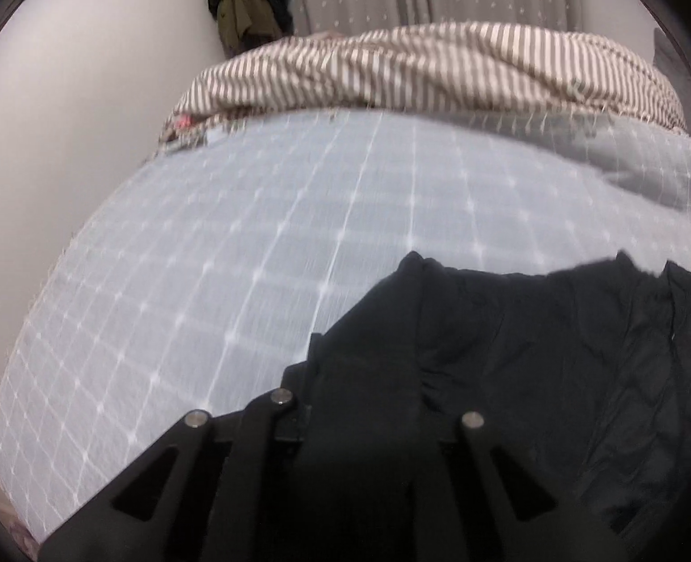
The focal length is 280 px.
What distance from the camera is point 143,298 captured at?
0.227 m

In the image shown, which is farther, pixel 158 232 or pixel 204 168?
pixel 204 168

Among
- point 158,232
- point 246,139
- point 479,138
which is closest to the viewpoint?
point 158,232

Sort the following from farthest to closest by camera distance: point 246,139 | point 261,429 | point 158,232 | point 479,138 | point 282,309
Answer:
1. point 246,139
2. point 479,138
3. point 158,232
4. point 282,309
5. point 261,429

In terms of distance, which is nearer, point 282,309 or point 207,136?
point 282,309

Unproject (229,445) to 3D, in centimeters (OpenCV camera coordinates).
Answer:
(-3.3, 4.8, 6.4)

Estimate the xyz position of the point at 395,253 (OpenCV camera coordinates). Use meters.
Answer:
(0.042, -0.023, 0.228)

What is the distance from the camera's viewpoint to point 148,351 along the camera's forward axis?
0.189 metres

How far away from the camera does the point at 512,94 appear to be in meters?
0.303

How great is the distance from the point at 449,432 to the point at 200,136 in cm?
66.6

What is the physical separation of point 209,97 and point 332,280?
56.8 centimetres

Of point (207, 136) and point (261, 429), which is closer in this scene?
point (261, 429)

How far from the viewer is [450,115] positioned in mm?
383

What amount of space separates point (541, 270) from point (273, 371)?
0.768ft

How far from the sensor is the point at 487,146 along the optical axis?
35.3cm

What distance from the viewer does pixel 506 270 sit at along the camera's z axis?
0.667ft

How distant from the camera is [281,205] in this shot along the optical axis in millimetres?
292

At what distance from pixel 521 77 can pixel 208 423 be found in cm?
55.4

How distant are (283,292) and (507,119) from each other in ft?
1.425

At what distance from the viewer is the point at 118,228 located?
0.326 meters

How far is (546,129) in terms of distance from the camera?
1.006 feet

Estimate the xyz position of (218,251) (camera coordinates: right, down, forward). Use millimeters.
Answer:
(-129, -30, 257)
